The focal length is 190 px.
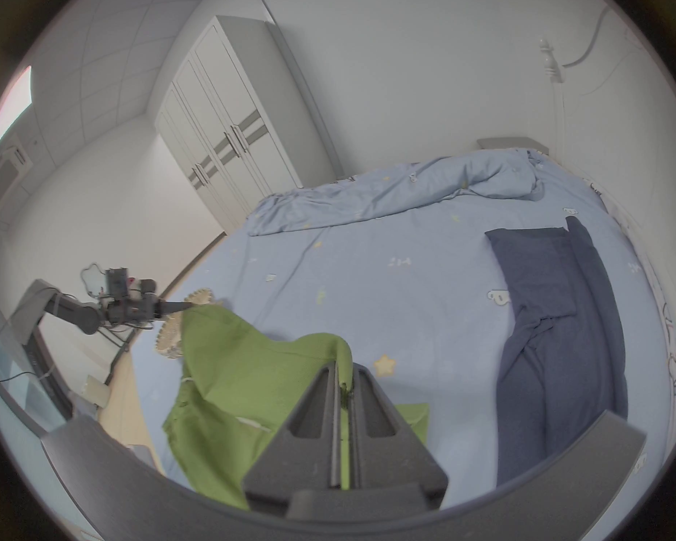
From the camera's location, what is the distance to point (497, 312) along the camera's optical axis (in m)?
0.25

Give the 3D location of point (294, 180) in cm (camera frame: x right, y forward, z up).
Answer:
(-32.2, 127.8, 65.5)

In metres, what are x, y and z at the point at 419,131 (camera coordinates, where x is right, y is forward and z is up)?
(0.580, 1.092, 0.991)

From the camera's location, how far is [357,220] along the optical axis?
64.0cm

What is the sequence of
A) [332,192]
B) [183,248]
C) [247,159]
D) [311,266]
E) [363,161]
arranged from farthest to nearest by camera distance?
1. [183,248]
2. [363,161]
3. [247,159]
4. [332,192]
5. [311,266]

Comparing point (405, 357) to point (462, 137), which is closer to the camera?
point (405, 357)

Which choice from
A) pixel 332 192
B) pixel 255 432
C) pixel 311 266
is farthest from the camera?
pixel 332 192

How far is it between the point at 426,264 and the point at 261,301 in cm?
44.2

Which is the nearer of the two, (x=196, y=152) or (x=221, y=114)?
(x=221, y=114)

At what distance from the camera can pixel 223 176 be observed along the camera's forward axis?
4.898ft

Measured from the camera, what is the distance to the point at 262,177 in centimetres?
134.9

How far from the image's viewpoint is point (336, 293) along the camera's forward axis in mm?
429

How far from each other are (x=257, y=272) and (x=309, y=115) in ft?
4.66

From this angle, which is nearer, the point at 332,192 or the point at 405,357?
the point at 405,357

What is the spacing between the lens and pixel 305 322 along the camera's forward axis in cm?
39.9

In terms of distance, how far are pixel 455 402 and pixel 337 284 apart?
33.5cm

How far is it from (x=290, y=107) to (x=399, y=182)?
1.16 metres

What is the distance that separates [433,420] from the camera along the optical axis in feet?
0.61

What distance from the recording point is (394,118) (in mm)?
1094

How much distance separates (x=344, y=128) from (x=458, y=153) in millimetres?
887

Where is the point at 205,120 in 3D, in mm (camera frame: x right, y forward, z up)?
(-1090, 1083, 1225)

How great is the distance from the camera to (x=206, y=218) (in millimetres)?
2358

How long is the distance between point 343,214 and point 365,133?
1055mm
